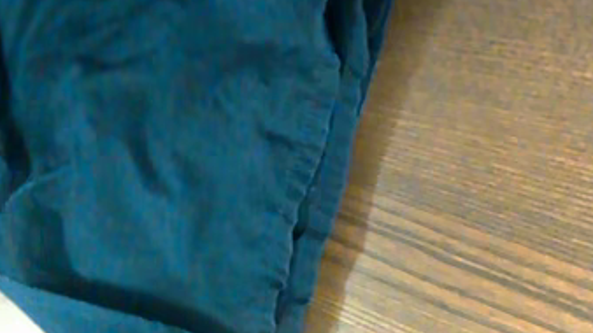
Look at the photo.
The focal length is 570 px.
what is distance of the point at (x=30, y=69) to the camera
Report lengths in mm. 395 mm
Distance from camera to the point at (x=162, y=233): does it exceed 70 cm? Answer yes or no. no
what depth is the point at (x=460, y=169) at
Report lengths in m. 0.226 m
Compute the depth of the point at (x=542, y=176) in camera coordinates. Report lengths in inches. 8.1 in
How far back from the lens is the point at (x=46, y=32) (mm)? 387 mm
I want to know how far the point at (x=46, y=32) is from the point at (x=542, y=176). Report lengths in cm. 32.1 cm
